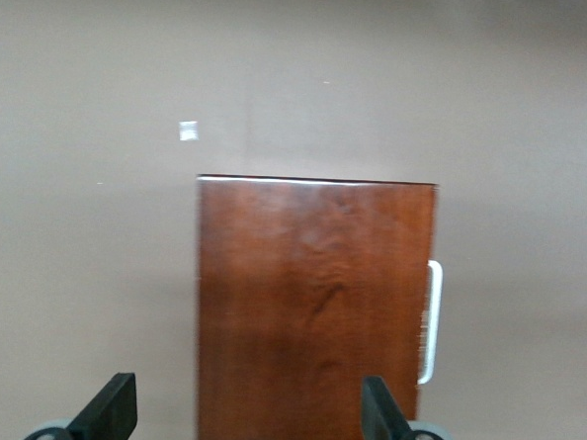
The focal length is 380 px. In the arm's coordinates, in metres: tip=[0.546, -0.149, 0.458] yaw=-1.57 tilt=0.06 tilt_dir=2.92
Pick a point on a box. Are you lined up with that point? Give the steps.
Box: at (309, 324)
Where the gripper would land: (267, 263)
Offset right in the image: about 0.046 m
Offset up in the image: about -0.070 m
Image right, in the arm's axes = (cos(yaw), sin(yaw)) = (cos(-1.57), sin(-1.57)) = (0.001, -1.000)
Image up, in the arm's axes = (-sin(yaw), cos(yaw)) = (1.000, 0.001)
Move = offset right * image right + offset up * image up = 0.046 * (0.001, -1.000) + (-0.070) * (1.000, 0.001) = (-0.070, -0.046) m
New position = tip + move = (0.546, -0.149) + (-0.070, -0.046) = (0.476, -0.195) m
Distance to move = sqrt((-0.070)^2 + (-0.046)^2) = 0.084 m
Lined up (within 0.02 m)? 0.084 >= 0.02, so no
